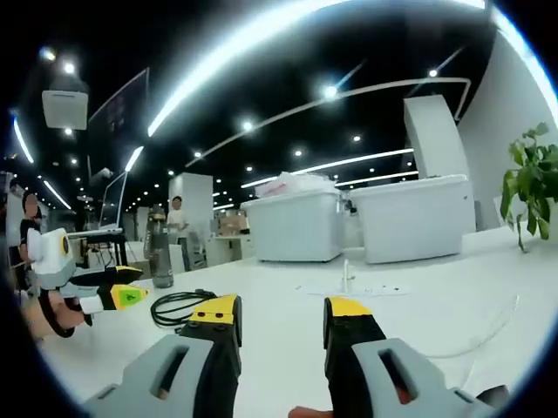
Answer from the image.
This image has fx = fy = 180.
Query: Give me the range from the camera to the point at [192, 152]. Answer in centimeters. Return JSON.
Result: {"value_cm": 392.6}
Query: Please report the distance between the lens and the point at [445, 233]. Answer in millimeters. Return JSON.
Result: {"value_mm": 401}
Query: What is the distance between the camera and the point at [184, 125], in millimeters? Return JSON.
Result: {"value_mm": 2925}
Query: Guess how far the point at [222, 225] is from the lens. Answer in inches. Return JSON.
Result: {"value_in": 170.1}
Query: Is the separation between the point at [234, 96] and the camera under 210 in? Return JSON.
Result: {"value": true}
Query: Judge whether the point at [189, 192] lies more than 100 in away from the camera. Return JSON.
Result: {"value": true}
